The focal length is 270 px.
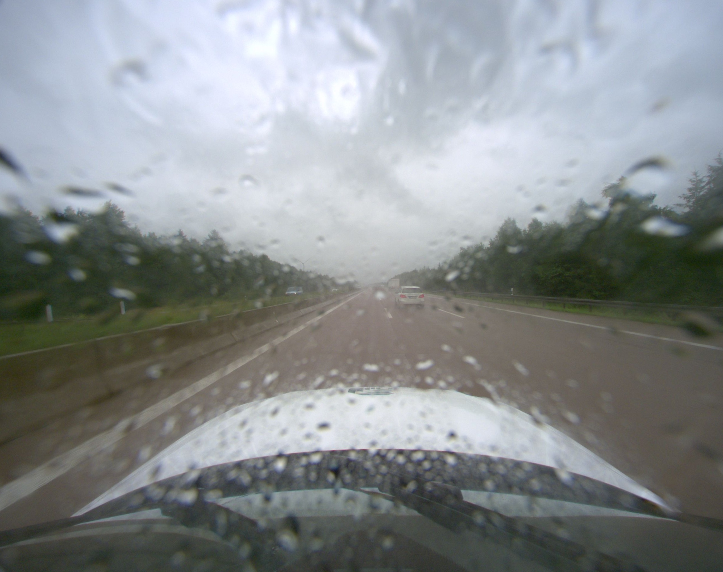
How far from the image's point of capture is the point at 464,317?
1323 centimetres

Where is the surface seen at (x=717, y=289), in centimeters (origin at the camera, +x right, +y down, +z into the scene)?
(2738, 38, 2109)

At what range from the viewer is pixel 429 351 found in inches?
248

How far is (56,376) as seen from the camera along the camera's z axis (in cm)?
337

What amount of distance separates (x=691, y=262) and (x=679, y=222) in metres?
9.23

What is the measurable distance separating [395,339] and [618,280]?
1291 inches

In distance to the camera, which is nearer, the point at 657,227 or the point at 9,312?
the point at 657,227

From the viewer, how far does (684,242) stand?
76.5ft

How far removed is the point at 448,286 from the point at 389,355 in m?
44.3

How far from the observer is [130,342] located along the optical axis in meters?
4.38

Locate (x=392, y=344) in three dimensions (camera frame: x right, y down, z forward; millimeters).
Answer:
(685, 1548, 7108)

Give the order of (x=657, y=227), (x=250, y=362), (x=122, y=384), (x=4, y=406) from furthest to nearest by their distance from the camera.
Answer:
(x=657, y=227), (x=250, y=362), (x=122, y=384), (x=4, y=406)

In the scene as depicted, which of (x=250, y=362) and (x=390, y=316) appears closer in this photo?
(x=250, y=362)

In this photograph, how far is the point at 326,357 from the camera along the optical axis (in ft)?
18.8

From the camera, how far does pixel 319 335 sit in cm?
846

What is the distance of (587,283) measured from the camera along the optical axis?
32.4m

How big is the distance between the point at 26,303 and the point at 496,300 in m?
58.5

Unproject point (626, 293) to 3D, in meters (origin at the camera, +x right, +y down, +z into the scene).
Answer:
(26.14, 0.90, 27.18)

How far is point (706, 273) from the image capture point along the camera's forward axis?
22616 mm

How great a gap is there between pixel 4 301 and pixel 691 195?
7674 centimetres

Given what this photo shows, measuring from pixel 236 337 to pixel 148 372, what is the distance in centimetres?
296

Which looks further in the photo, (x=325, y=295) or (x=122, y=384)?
(x=325, y=295)

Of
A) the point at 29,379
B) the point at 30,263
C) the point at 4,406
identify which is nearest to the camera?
the point at 4,406
